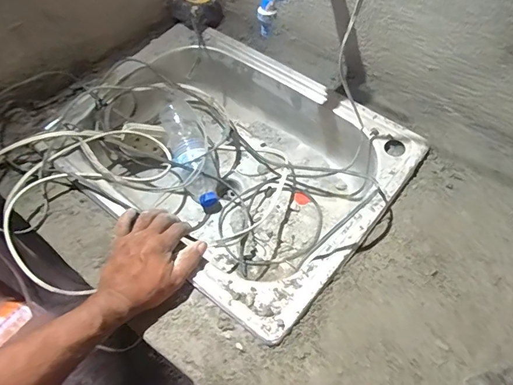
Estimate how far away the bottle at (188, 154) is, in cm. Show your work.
Opposite edges: (172, 100), (211, 214)
True span: about 21.3 cm
Span in pixels = sqrt((211 - 172)^2 + (214 - 100)^2) = 120 px
Focal length: about 430 px
Distance = focal length * true span / span in pixels = 430 * 21.3 / 120 = 76.3 cm
